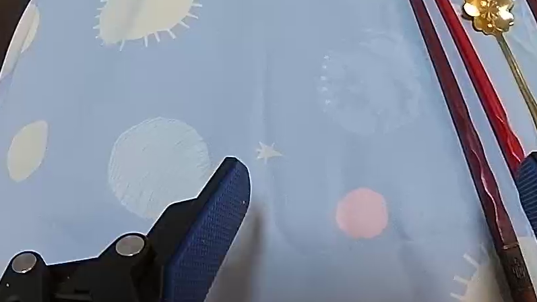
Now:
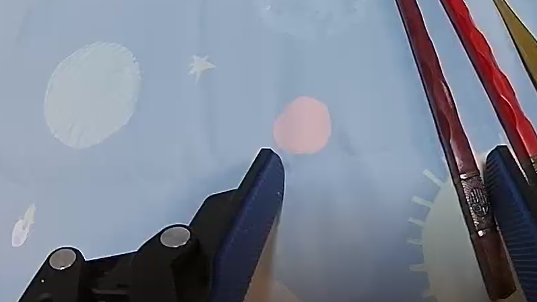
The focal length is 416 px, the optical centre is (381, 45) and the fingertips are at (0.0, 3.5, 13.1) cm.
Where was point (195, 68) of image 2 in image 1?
[262, 154]
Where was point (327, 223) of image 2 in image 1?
[380, 293]
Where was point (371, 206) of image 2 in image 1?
[419, 282]
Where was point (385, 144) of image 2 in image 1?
[435, 229]
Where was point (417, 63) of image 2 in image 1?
[465, 153]
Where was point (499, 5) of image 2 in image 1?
[532, 109]
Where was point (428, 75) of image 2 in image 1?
[475, 164]
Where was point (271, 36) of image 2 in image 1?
[332, 130]
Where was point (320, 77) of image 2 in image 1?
[378, 170]
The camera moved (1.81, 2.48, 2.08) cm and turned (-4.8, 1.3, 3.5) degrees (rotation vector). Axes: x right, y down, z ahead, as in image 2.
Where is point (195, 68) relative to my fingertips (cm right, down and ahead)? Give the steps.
Same point in image 1: (262, 154)
Lens distortion: too large to triangulate
Depth ≈ 13.8 cm
Right of the camera ≈ -6.7 cm
Down from the camera ≈ 0.8 cm
Offset = (right, down, depth) - fingertips = (-6.7, 0.8, 13.8) - (0.0, 3.5, 13.1) = (-6.7, -2.7, 0.7) cm
Between the fingers? no
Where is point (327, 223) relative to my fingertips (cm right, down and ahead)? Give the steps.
Same point in image 1: (380, 293)
Lens distortion: too large to triangulate
Depth ≈ 11.3 cm
Right of the camera ≈ -1.6 cm
Down from the camera ≈ 5.2 cm
Offset = (right, down, depth) - fingertips = (-1.6, 5.2, 11.3) - (0.0, 3.5, 13.1) = (-1.6, 1.7, -1.8) cm
Between the fingers? maybe
